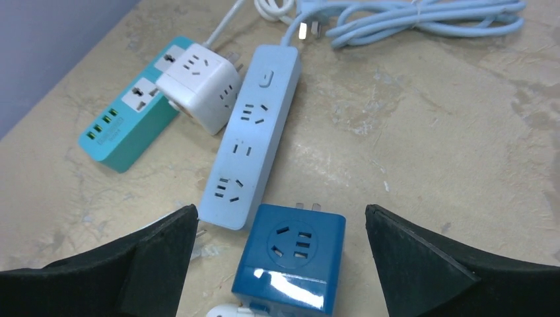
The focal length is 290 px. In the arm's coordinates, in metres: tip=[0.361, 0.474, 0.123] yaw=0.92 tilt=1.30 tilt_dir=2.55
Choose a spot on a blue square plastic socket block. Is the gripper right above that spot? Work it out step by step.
Blue square plastic socket block: at (288, 270)
Spot straight below the gripper: (293, 229)
Error right in the picture ≈ -0.002 m
Error up in the picture ≈ -0.024 m
Picture right, in the arm's axes = (cos(yaw), sin(yaw)) = (cos(0.92), sin(0.92)) = (0.606, 0.796)
Picture up, in the arm's axes = (-sin(yaw), cos(yaw)) = (-0.796, 0.606)
Move = error right × picture right + error up × picture up = -0.002 × (0.606, 0.796) + (-0.024) × (-0.796, 0.606) = (0.018, -0.016) m
New position = tip + move = (0.361, 0.474) + (0.018, -0.016) = (0.379, 0.458) m
Length of the move = √(0.018² + (-0.016)²) = 0.024 m
Lined up (within 0.02 m)? 0.024 ≥ 0.02, so no
